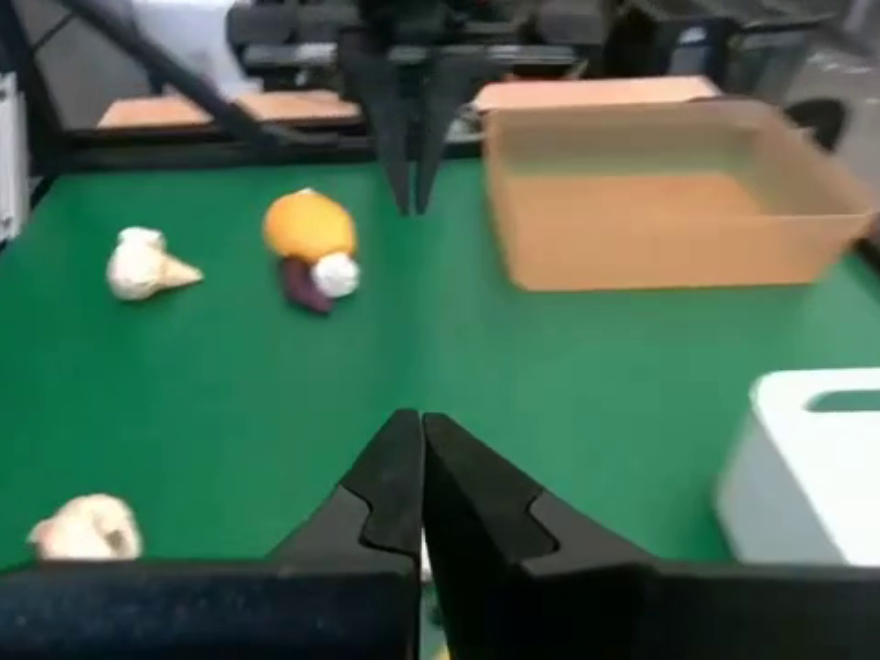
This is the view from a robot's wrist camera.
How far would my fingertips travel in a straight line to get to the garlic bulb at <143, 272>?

Approximately 394 mm

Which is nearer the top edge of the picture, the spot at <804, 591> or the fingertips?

The fingertips

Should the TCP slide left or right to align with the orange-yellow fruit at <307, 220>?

Left

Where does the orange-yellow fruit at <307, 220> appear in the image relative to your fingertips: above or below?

Above

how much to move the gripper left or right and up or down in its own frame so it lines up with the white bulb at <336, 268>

Left 37 mm, then down 54 mm

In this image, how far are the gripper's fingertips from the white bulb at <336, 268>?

Approximately 341 mm

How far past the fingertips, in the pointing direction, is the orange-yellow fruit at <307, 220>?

Approximately 359 mm

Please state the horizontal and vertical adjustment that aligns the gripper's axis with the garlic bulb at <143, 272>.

Left 185 mm, then down 59 mm

